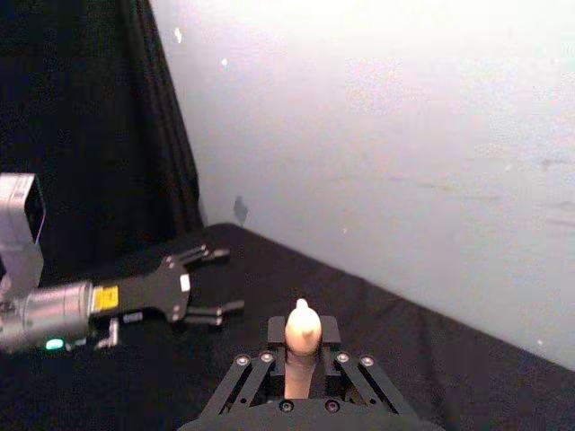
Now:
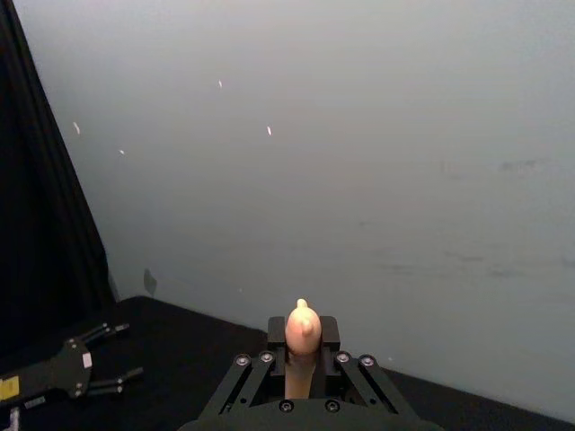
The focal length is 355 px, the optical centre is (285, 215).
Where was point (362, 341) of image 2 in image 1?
[501, 314]
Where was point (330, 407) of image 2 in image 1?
on the gripper
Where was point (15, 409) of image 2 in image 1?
[114, 321]
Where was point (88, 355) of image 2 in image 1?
[186, 277]
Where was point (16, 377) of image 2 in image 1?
[116, 287]
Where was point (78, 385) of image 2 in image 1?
[176, 309]
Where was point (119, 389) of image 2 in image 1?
[218, 321]
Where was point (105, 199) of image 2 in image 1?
[202, 118]
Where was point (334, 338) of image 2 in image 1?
on the gripper
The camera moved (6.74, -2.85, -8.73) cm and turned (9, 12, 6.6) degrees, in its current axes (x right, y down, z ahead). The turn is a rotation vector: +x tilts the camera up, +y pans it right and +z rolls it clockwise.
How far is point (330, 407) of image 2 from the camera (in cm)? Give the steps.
In image 1: it moves with the camera, so can't triangulate
Depth by eye ≈ 9.9 cm
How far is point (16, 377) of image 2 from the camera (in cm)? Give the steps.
In image 1: (116, 287)
Lens distortion: small
With the camera's turn undone = (116, 287) rotated by (-9, -12, -6.6) degrees = (15, 390)
Disparity in y = 390 - 377 = 13 px
Pixels from centre = 390 - 215 = 175 px
Depth = (focal length · move down - pixels from centre · move ahead) / disparity = (355 · (-2.85) - 175 · (-8.73)) / 13 = (-1011.75 - (-1527.75)) / 13 = 516 / 13 = 39.7 cm
